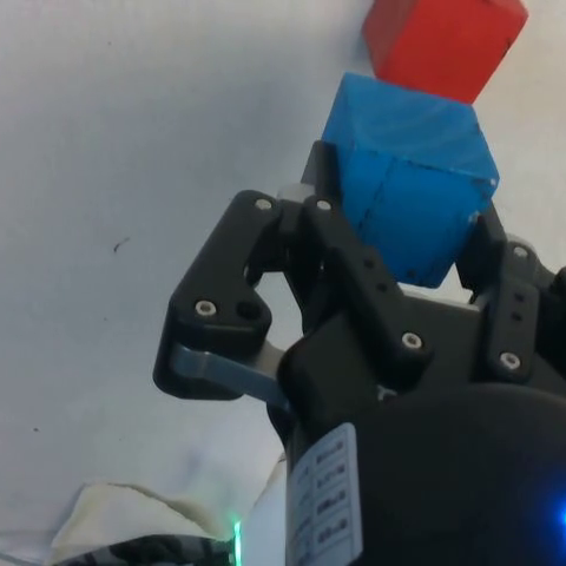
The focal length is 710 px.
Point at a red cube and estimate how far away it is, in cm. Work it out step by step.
Pixel: (445, 40)
Endpoints: (368, 52), (506, 52)
Span in the image = 506 - 368 = 138 px
True span ≈ 6.0 cm
Distance from the camera = focal length × true span / span in the image = 710 × 6.0 / 138 = 30.9 cm
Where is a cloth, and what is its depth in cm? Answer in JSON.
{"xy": [125, 515], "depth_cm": 64.7}
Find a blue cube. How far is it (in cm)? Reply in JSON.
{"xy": [413, 176], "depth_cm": 21.4}
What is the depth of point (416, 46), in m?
0.303
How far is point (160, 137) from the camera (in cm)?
38.5
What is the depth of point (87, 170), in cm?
39.8
